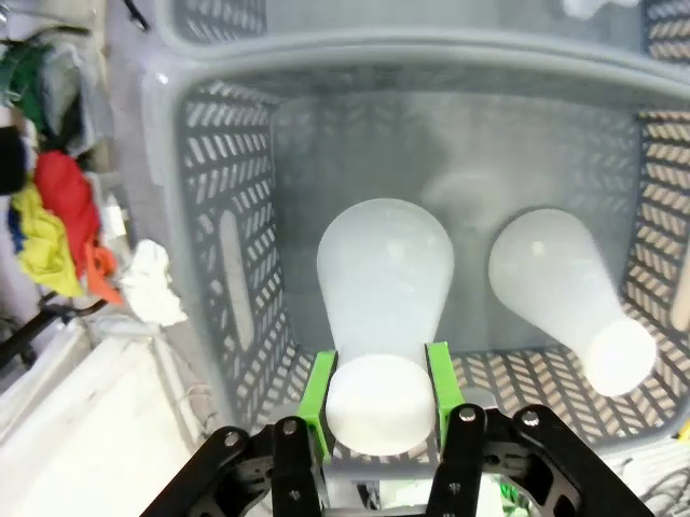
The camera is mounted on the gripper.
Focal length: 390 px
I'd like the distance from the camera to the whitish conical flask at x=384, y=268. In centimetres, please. 17.7 cm
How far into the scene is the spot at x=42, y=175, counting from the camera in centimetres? 99.9 cm
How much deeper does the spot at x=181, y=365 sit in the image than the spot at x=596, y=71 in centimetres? 133.7 cm
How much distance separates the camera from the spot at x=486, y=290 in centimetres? 28.7 cm
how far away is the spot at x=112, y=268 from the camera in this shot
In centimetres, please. 111.9 cm
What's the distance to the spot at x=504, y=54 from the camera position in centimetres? 12.1 cm
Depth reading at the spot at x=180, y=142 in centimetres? 15.0 cm
